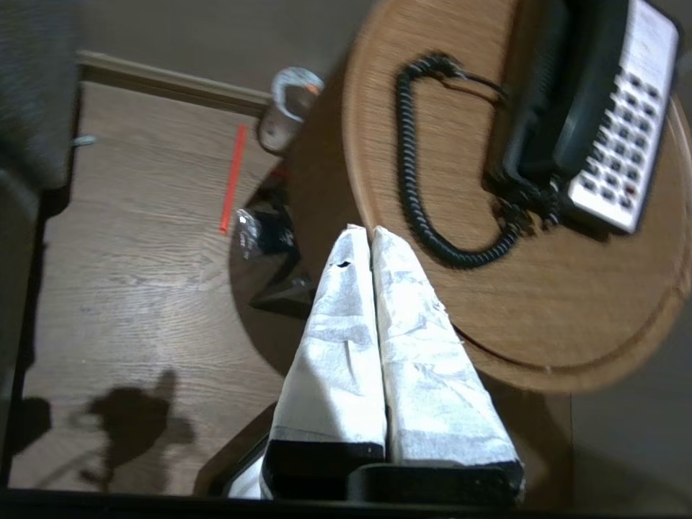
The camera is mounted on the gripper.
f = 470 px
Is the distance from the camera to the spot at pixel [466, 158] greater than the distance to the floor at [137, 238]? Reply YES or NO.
NO

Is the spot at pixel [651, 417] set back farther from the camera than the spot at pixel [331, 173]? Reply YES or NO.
YES

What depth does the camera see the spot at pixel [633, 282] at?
18.0 inches

